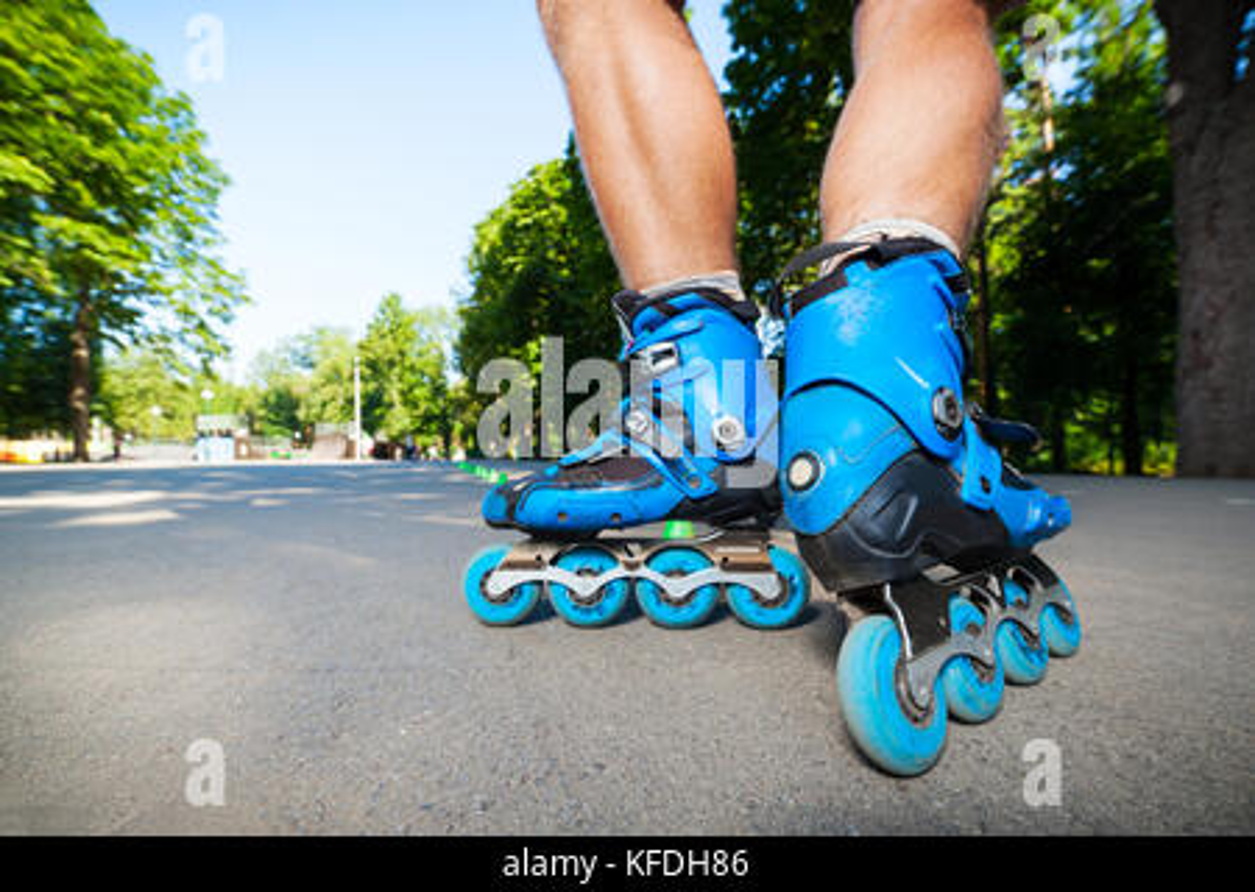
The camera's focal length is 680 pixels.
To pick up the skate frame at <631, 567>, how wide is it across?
Roughly 33 millimetres.

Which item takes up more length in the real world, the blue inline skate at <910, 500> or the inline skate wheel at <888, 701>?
Looks like the blue inline skate.

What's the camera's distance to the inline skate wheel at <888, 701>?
Its depth is about 333 millimetres.

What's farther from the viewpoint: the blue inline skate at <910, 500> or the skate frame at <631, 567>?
The skate frame lies farther out.

